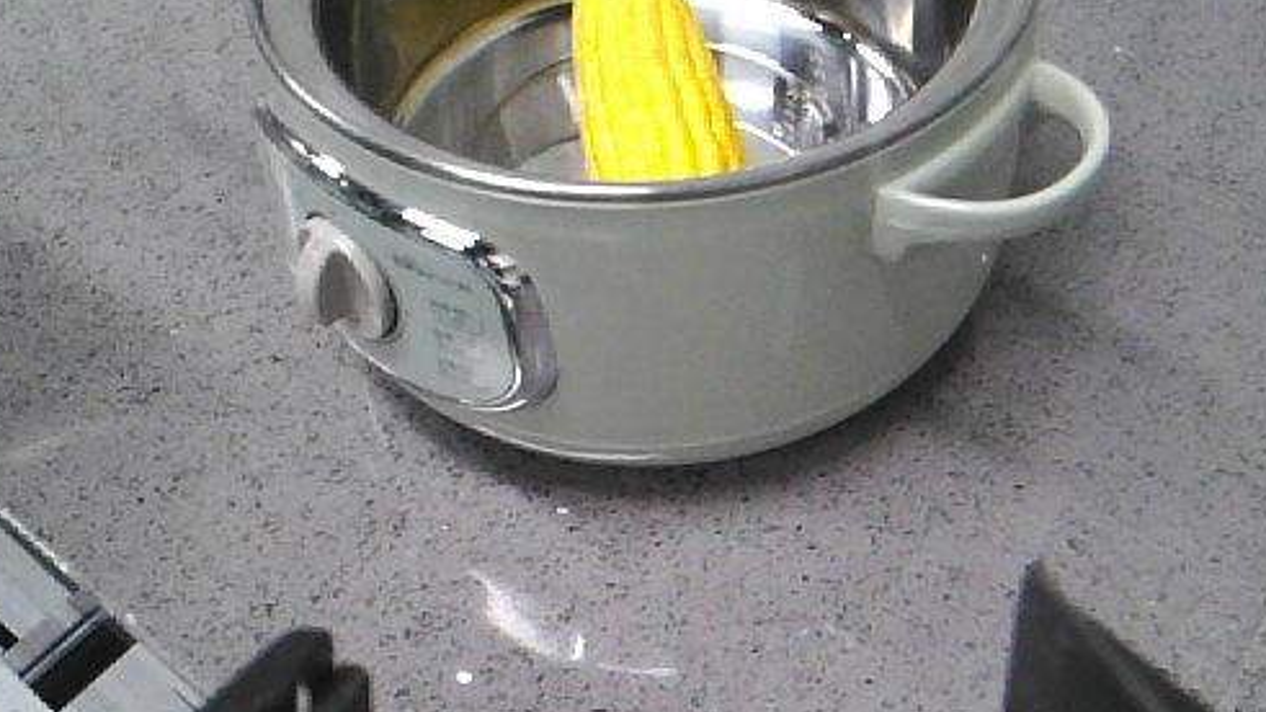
> What width must the gripper clear to close on the knob? I need it in millimeters. A rough figure will do.
38
